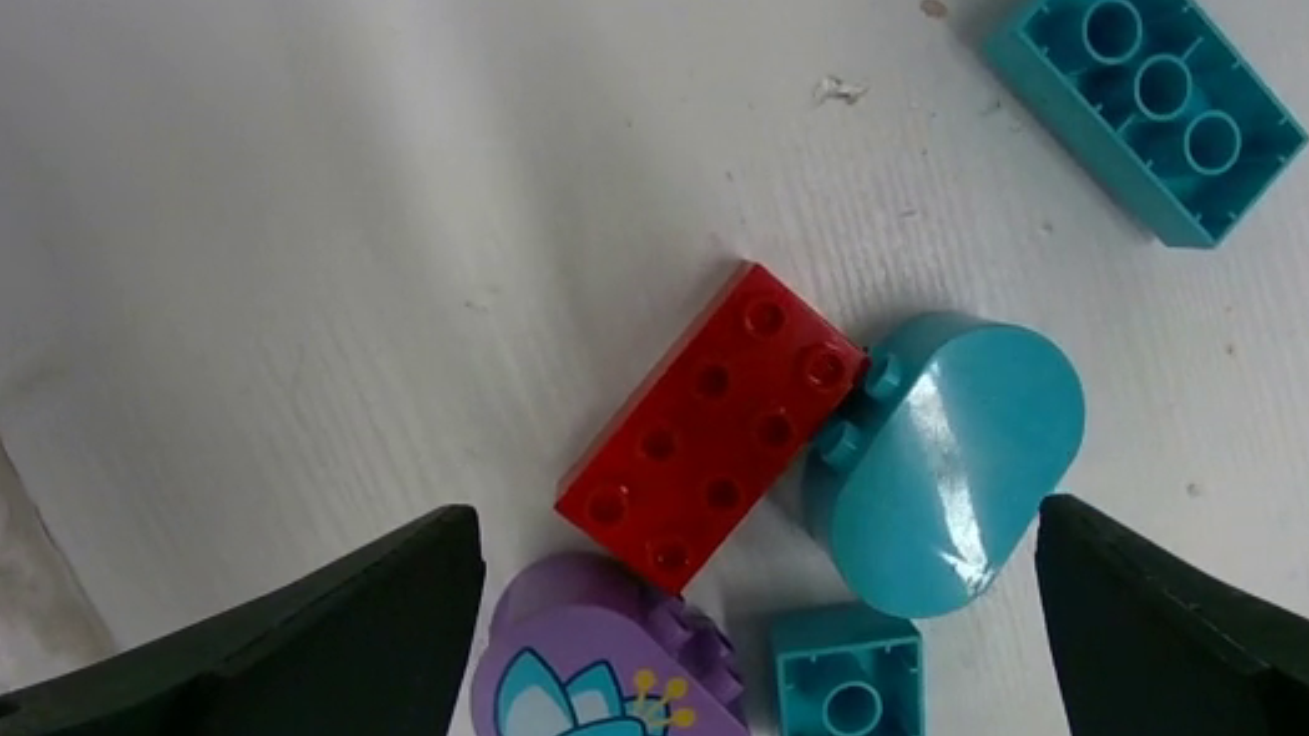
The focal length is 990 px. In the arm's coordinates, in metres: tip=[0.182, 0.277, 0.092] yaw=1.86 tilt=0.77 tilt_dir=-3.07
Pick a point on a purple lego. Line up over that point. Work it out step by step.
Purple lego: pixel (607, 692)
Going straight down, the gripper lands at: (718, 459)
Error right in the image ≈ -0.024 m
Error up in the image ≈ -0.044 m
Image right, in the arm's axes = (cos(yaw), sin(yaw)) = (cos(1.86), sin(1.86)) = (-0.285, 0.958)
Image up, in the arm's axes = (-sin(yaw), cos(yaw)) = (-0.958, -0.285)
Move = error right · image right + error up · image up = -0.024 · (-0.285, 0.958) + (-0.044) · (-0.958, -0.285) = (0.049, -0.010) m
Target = tip + move = (0.182, 0.277) + (0.049, -0.010) = (0.231, 0.267) m
Length of the move = √(0.049² + (-0.010)²) = 0.050 m
Already lined up (within 0.02 m)? 0.050 ≥ 0.02, so no
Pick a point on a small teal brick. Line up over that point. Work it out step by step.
Small teal brick: pixel (1113, 56)
Going straight down, the gripper lands at: (718, 459)
Error right in the image ≈ 0.083 m
Error up in the image ≈ 0.080 m
Image right, in the arm's axes = (cos(yaw), sin(yaw)) = (cos(1.86), sin(1.86)) = (-0.285, 0.958)
Image up, in the arm's axes = (-sin(yaw), cos(yaw)) = (-0.958, -0.285)
Move = error right · image right + error up · image up = 0.083 · (-0.285, 0.958) + 0.080 · (-0.958, -0.285) = (-0.100, 0.057) m
Target = tip + move = (0.182, 0.277) + (-0.100, 0.057) = (0.082, 0.334) m
Length of the move = √((-0.100)² + 0.057²) = 0.115 m
Already lined up (within 0.02 m)? 0.115 ≥ 0.02, so no
